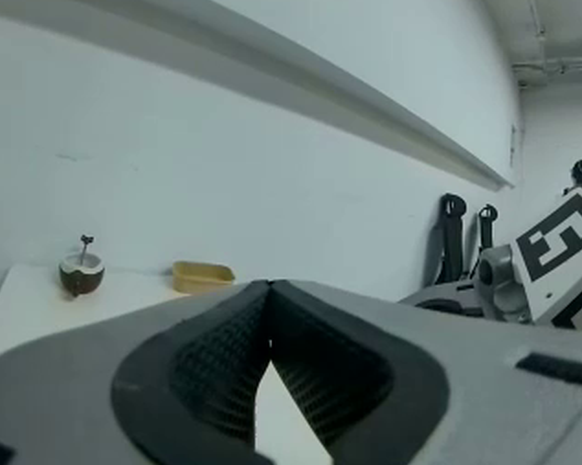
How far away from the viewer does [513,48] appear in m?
2.570

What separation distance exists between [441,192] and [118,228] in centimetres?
205.6

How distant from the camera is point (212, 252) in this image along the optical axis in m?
0.882

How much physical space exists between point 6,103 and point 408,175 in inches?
70.73

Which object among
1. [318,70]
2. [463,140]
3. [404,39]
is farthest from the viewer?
[463,140]

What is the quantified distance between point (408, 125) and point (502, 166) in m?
2.265

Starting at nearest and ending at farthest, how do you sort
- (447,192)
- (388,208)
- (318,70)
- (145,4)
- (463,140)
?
1. (145,4)
2. (318,70)
3. (388,208)
4. (463,140)
5. (447,192)

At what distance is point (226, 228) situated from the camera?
88.9cm

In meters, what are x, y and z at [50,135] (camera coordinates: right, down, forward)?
(-0.576, -0.195, 0.497)

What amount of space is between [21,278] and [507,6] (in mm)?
4009

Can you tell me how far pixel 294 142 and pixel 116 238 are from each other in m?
0.663

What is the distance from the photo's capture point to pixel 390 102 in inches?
42.96

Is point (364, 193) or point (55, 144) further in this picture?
point (364, 193)

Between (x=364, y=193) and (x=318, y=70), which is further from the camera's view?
(x=364, y=193)

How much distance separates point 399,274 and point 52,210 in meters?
1.797

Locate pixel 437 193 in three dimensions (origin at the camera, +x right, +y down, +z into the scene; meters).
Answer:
(1.069, -0.234, 1.924)

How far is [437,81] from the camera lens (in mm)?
1339

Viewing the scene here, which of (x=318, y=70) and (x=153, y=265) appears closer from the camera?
(x=153, y=265)

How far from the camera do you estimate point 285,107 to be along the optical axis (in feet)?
2.943

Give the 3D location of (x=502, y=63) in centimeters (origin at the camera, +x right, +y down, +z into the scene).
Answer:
(258.6, -178.3, 247.2)

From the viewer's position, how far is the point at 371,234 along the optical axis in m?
1.452

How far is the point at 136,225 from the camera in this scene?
27.76 inches

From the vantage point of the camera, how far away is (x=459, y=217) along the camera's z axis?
207.3cm
